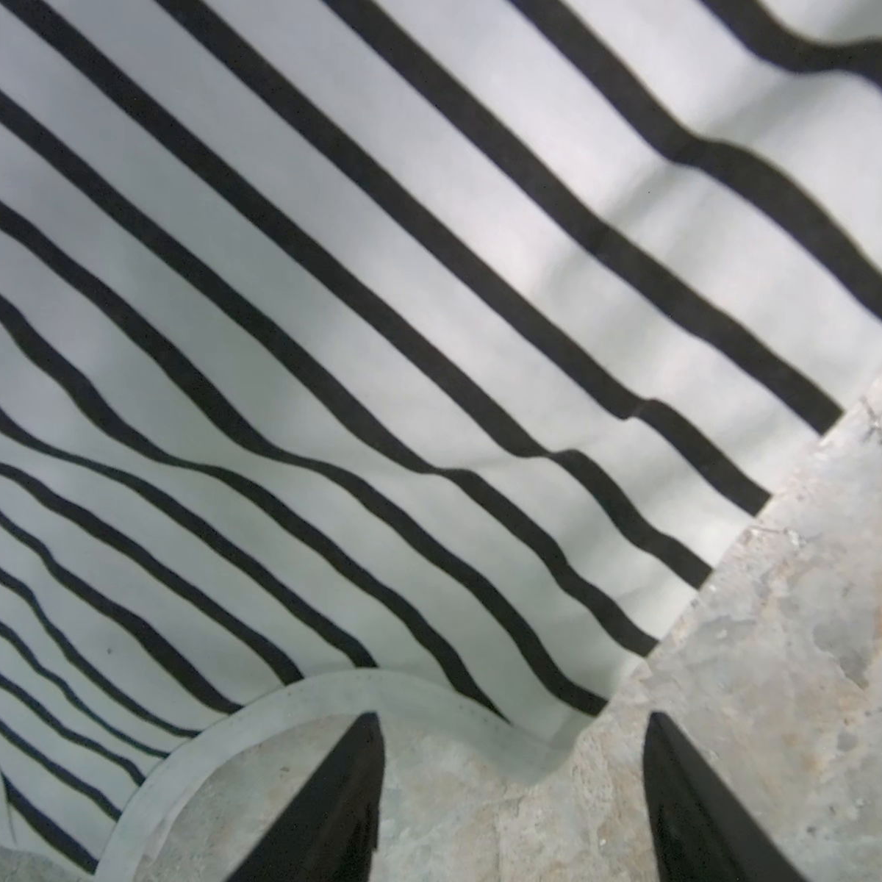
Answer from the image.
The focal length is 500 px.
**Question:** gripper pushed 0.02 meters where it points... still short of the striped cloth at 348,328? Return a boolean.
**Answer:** True

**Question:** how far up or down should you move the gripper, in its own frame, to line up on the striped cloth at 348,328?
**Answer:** Go 0.063 meters up.

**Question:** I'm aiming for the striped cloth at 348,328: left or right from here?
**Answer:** Left, no doubt.

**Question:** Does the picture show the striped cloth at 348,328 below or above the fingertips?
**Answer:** The striped cloth at 348,328 appears above the fingertips in the picture.

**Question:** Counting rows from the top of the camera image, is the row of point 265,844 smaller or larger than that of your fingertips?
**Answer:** The row number is larger for point 265,844.

